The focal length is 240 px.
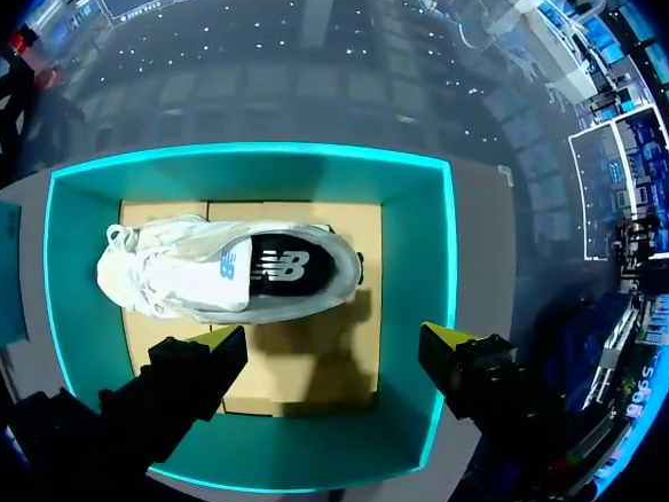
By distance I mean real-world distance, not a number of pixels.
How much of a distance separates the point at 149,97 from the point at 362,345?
488 mm

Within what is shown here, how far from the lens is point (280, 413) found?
0.870 feet

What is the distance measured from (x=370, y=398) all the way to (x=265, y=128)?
15.33 inches

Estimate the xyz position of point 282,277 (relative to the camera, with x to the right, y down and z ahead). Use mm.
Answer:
(-50, 26, 229)

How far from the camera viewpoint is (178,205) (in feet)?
0.812

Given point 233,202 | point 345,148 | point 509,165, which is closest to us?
point 345,148

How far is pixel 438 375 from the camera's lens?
9.2 cm

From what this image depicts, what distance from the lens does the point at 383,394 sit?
27.7 centimetres

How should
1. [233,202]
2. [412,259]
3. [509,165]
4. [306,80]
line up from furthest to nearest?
1. [509,165]
2. [306,80]
3. [233,202]
4. [412,259]

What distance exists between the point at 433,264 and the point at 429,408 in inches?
5.16

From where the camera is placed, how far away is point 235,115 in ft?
0.887

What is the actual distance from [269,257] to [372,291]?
13.5 cm

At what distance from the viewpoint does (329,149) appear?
5.91 inches

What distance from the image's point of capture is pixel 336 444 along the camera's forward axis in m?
0.215

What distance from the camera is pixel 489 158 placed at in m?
0.350

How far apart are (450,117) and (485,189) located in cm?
13.7

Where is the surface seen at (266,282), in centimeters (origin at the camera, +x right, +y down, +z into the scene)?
(-6.6, 3.1, 22.7)

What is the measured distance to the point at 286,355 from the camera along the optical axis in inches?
10.66

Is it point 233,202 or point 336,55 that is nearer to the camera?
point 233,202

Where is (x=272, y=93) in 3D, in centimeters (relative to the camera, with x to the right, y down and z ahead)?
(-8.7, -21.9, 28.0)

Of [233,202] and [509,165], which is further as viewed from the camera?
[509,165]

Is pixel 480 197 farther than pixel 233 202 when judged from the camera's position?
Yes

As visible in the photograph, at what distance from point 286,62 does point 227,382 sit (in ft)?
1.308
